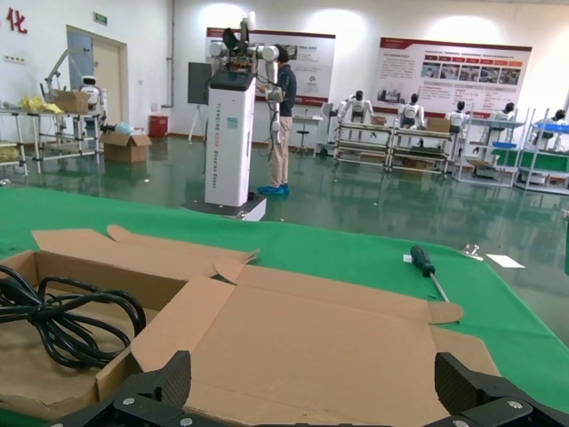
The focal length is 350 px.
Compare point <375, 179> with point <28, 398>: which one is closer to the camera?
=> Point <28, 398>.
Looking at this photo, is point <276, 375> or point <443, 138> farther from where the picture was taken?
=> Point <443, 138>.
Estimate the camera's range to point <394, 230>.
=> 316 cm.
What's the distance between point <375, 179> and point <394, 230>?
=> 210 cm.
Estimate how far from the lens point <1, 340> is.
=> 37 cm.
